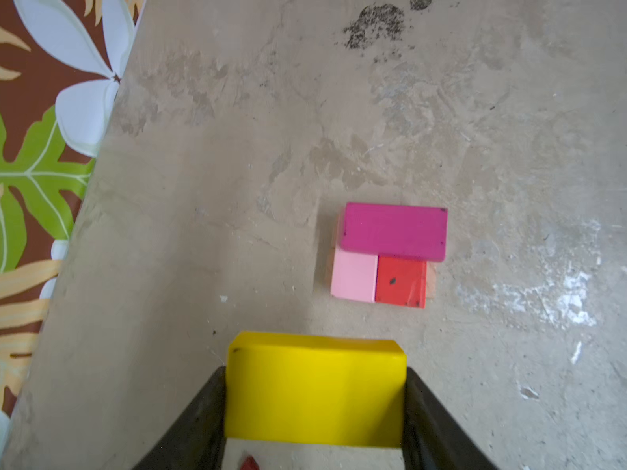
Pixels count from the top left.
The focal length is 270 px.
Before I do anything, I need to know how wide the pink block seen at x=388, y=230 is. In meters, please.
Probably around 0.029 meters.
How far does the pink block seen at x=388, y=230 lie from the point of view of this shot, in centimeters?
Around 16.1 centimeters.
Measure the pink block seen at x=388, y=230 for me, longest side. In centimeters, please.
around 5.9 centimeters
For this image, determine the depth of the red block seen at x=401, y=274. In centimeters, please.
Looks like 16.7 centimeters.
